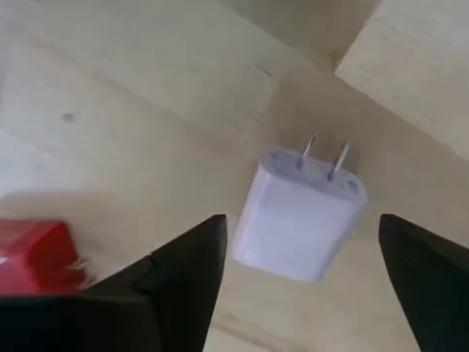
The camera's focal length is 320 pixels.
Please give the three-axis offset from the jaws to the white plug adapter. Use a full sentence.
The displacement from the fingertips to the white plug adapter in the end-effector frame is 0.1 inches to the left, 0.3 inches up and 0.1 inches back.

